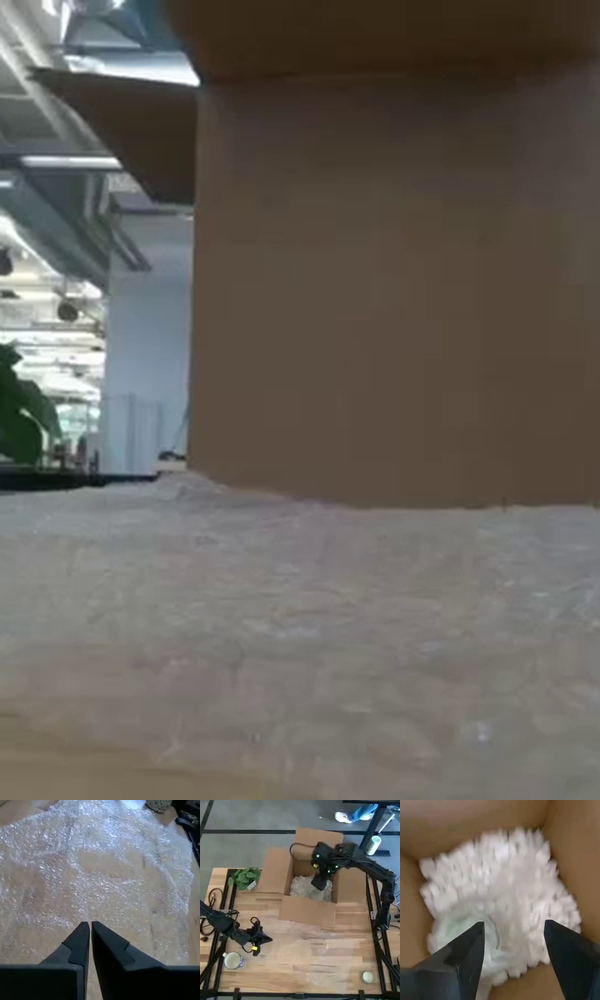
- The spot at column 135, row 885 or the spot at column 75, row 960: which one is farther away from the camera?
- the spot at column 135, row 885
- Say which is more distant from the camera: the spot at column 70, row 959 or the flat bubble wrap sheet at column 75, row 872.
- the flat bubble wrap sheet at column 75, row 872
- Tell me the distance from the viewpoint to the spot at column 60, row 884. [centimetres]
- about 23.6 centimetres
